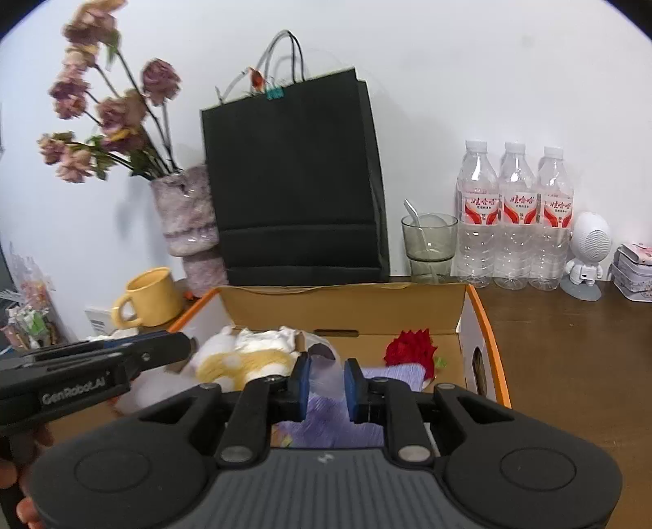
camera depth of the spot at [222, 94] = 45 centimeters.
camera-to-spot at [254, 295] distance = 40 centimeters.
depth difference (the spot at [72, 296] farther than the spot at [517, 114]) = 66 centimeters.
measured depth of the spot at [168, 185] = 43 centimeters.
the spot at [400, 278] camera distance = 51 centimeters.
